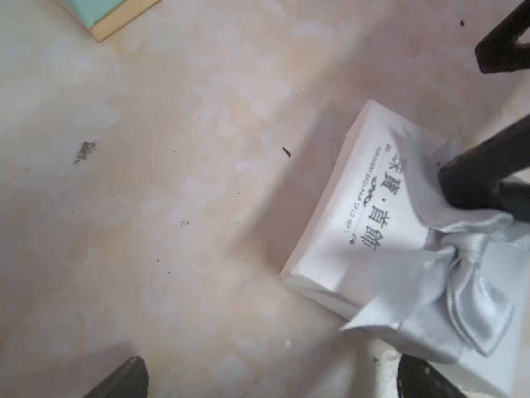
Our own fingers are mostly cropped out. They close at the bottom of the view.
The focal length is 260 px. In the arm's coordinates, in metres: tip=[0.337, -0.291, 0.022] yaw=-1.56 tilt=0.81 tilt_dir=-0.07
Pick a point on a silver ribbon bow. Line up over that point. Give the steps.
Silver ribbon bow: at (437, 309)
Going straight down, the gripper lands at: (268, 366)
Offset right in the image ≈ 0.047 m
Offset up in the image ≈ 0.019 m
Image right, in the arm's axes = (cos(yaw), sin(yaw)) = (cos(-1.56), sin(-1.56)) = (0.011, -1.000)
Image up, in the arm's axes = (-sin(yaw), cos(yaw)) = (1.000, 0.011)
Move = offset right · image right + offset up · image up = 0.047 · (0.011, -1.000) + 0.019 · (1.000, 0.011) = (0.020, -0.047) m
Target = tip + move = (0.337, -0.291) + (0.020, -0.047) = (0.357, -0.338) m
Length of the move = √(0.020² + (-0.047)²) = 0.051 m
Lined up before the move (within 0.02 m)? 0.051 ≥ 0.02, so no
